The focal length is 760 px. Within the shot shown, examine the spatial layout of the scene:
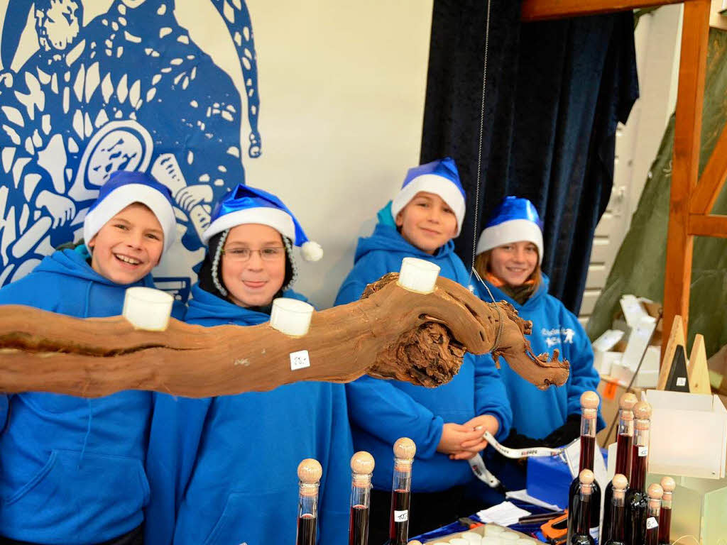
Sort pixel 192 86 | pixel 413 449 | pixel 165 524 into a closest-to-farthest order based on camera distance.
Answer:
pixel 413 449 < pixel 165 524 < pixel 192 86

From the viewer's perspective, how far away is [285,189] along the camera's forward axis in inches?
95.6

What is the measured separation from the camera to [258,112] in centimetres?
233

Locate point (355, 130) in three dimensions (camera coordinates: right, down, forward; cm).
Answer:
(-3, -48, 259)

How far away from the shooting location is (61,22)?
192 centimetres

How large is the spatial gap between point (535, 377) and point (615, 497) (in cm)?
37

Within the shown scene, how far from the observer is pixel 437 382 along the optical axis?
1.01 m

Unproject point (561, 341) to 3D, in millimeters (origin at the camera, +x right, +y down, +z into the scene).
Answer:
(682, 239, 2633)

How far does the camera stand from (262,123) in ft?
7.68

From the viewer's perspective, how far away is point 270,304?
1966 millimetres

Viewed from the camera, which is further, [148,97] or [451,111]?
[451,111]

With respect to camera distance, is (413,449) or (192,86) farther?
(192,86)

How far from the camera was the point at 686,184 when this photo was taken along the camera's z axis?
98.9 inches

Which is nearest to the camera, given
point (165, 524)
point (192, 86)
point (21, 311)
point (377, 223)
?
point (21, 311)

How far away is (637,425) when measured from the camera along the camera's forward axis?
4.86 ft

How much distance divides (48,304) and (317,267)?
101cm

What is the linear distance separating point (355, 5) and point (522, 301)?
44.7 inches

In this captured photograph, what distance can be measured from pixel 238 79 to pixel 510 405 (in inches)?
51.8

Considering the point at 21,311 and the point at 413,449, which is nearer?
the point at 21,311

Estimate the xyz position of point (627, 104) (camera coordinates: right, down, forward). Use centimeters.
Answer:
(114, -72, 328)

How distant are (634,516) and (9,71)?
1.73 meters

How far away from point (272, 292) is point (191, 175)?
499mm

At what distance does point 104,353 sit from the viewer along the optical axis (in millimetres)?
735
